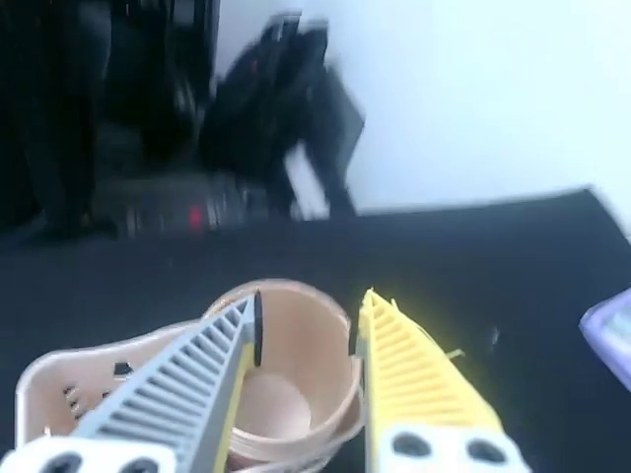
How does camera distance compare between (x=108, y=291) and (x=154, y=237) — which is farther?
(x=154, y=237)

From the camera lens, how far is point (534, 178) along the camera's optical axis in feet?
2.506

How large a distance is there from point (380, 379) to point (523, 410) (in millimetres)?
396

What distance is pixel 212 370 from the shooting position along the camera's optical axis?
0.097 meters

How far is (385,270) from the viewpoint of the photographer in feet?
1.609

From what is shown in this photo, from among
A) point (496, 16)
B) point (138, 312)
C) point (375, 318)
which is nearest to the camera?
point (375, 318)

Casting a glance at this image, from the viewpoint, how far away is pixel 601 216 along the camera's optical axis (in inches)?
25.15

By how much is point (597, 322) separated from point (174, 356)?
1.740 ft

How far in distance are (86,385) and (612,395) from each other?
0.483m

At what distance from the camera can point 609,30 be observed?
0.611 m

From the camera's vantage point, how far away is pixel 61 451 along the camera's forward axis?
0.069 meters

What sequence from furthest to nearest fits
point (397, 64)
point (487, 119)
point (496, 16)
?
point (397, 64) → point (487, 119) → point (496, 16)

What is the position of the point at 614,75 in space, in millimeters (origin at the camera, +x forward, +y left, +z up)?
(624, -434, 217)

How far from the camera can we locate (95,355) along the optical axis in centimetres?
27.4

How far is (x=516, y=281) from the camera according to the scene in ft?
1.716

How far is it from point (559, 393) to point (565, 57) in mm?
500

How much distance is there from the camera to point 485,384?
1.399 ft

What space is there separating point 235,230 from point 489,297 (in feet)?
0.952

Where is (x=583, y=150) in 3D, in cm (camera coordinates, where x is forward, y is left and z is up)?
(68.9, -42.7, 12.3)

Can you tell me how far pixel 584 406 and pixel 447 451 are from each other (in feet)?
1.514

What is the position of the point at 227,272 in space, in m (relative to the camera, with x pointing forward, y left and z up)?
(0.448, 0.076, -0.042)

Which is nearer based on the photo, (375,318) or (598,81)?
(375,318)
